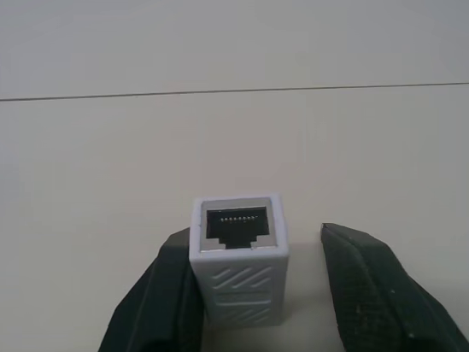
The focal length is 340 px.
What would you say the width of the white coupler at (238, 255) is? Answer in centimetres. 2.1 centimetres.
